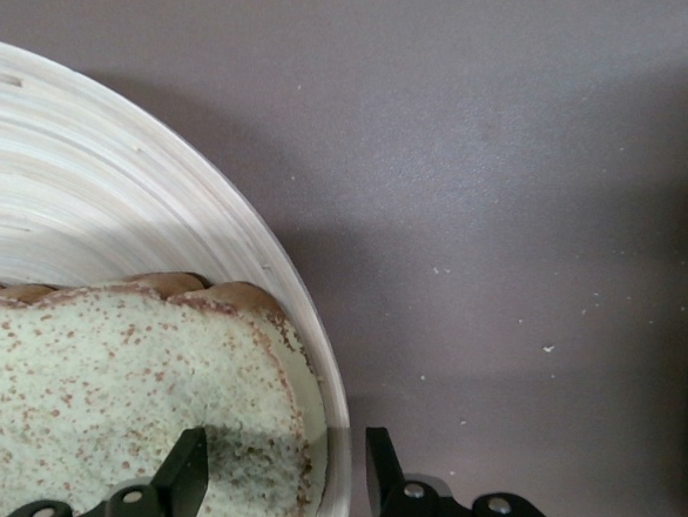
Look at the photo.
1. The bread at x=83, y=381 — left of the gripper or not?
yes
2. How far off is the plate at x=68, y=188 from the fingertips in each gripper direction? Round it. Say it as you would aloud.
left by eight centimetres, up by nine centimetres and forward by one centimetre
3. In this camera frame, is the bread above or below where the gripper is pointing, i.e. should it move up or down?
up
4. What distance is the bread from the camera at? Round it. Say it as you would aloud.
sixteen centimetres
